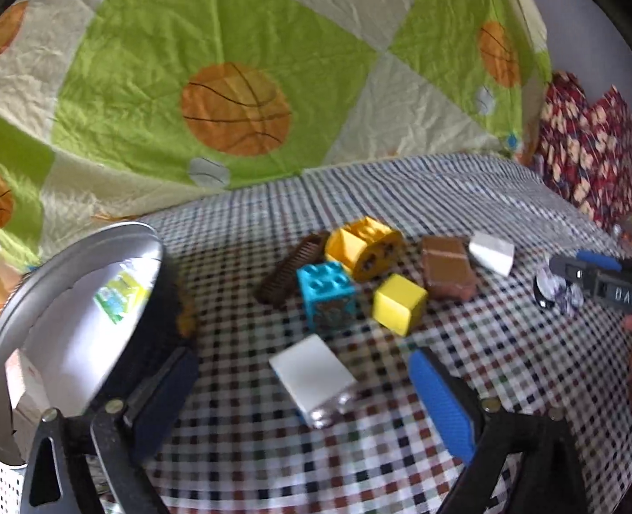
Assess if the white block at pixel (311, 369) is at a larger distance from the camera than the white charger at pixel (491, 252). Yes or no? No
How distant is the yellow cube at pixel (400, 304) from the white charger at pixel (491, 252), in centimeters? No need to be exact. ~13 centimeters
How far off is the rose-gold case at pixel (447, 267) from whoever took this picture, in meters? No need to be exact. ~0.20 meters
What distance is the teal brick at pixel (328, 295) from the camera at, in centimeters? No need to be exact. ~16 centimeters
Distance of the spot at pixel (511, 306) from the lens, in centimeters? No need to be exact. ~18 centimeters
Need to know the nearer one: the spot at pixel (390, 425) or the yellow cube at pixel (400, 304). The spot at pixel (390, 425)
